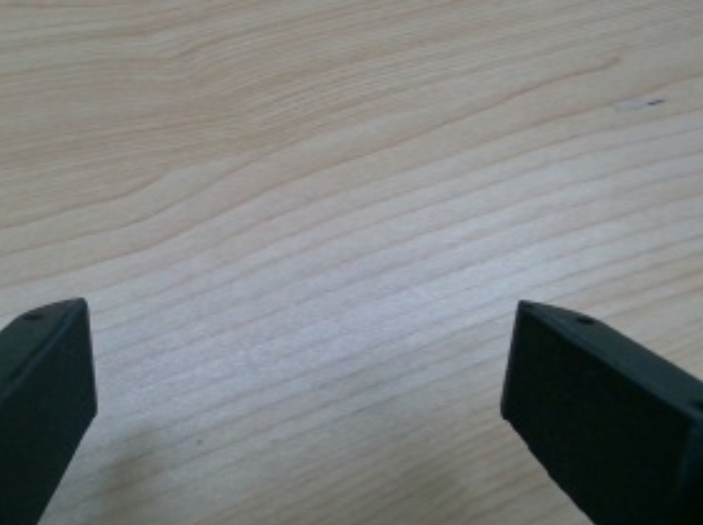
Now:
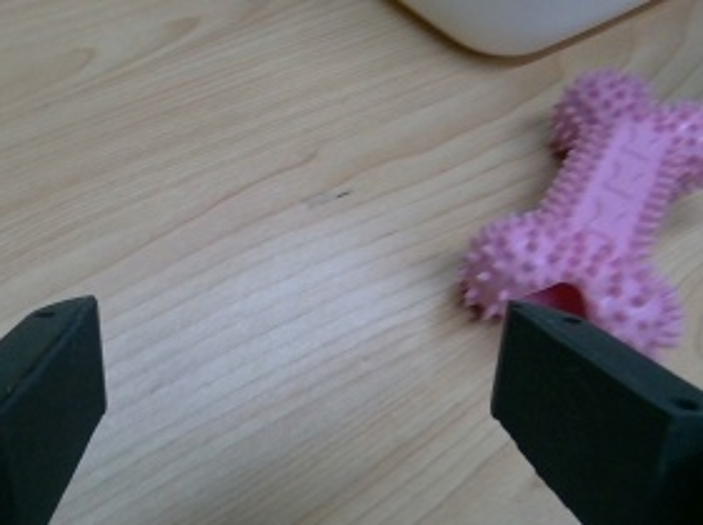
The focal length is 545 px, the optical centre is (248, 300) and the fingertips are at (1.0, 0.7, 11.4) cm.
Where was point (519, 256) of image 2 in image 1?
out of view
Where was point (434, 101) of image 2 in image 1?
out of view
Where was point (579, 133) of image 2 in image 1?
out of view
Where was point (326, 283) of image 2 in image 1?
[646, 189]
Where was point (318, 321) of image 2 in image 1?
[639, 225]
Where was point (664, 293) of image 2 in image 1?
out of view
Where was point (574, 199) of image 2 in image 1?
out of view
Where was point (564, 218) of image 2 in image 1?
out of view
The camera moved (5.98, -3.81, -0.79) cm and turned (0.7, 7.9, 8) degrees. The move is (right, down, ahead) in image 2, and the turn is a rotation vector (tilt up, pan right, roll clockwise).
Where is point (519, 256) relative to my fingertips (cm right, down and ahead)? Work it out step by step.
Match in image 1: out of view, so can't triangulate
Estimated depth: about 15.3 cm
Right of the camera = (x - centre x) * depth / focal length = (519 - 248) * 15.3 / 545 = 7.6 cm
Down from the camera = (y - centre y) * depth / focal length = (256 - 300) * 15.3 / 545 = -1.2 cm
From the fingertips = (right, down, depth) - fingertips = (7.6, -1.2, 15.3) - (1.0, 0.7, 11.4) = (6.6, -1.9, 3.9) cm
Would closing now pinch that exact spot? no
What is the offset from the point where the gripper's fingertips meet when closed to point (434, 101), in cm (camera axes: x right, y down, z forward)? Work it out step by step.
Match in image 1: out of view, so can't triangulate
Estimated depth: about 22.3 cm
Right of the camera = (x - centre x) * depth / focal length = (434 - 248) * 22.3 / 545 = 7.6 cm
Down from the camera = (y - centre y) * depth / focal length = (101 - 300) * 22.3 / 545 = -8.1 cm
From the fingertips = (right, down, depth) - fingertips = (7.6, -8.1, 22.3) - (1.0, 0.7, 11.4) = (6.6, -8.8, 10.9) cm
Would closing now pinch that exact spot? no
